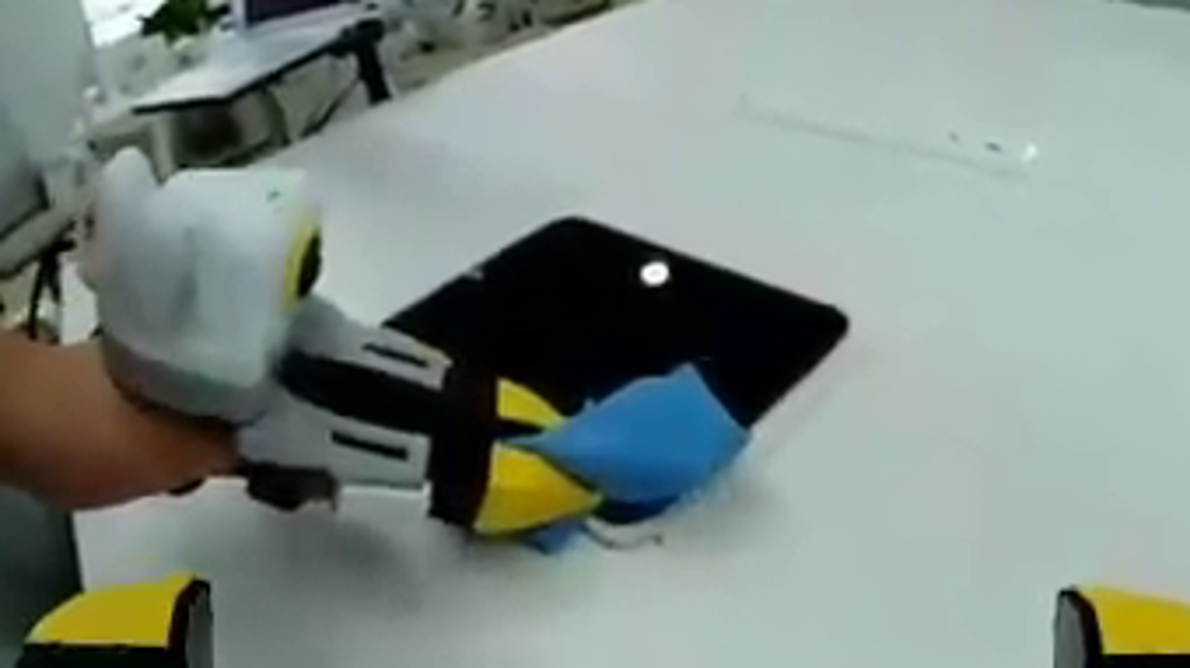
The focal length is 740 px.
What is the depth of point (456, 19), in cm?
423.5
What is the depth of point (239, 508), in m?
0.310
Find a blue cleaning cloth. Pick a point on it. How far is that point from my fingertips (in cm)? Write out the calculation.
Where the fingertips would meet: at (661, 566), depth ≈ 12.8 cm
Blue cleaning cloth: at (652, 442), depth ≈ 25.3 cm
Ahead = object depth - fingertip depth = 25.3 - 12.8 = 12.5 cm
Right of the fingertips ≈ 0.7 cm
Down from the fingertips ≈ 0.7 cm
Total distance = √(ahead² + right² + down²) = √(12.5² + 0.7² + 0.7²) = 12.5 cm
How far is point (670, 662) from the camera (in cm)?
21.1
